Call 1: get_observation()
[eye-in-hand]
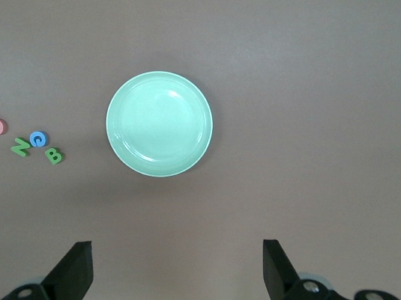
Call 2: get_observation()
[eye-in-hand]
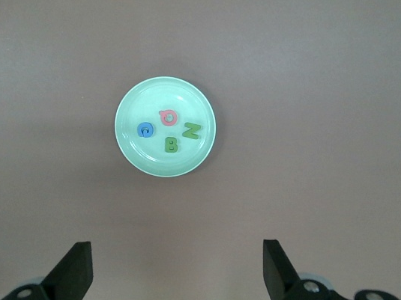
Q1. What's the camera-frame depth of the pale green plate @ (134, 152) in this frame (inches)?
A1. approx. 23.3 inches

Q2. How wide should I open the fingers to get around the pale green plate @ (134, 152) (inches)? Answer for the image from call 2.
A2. approx. 7.8 inches

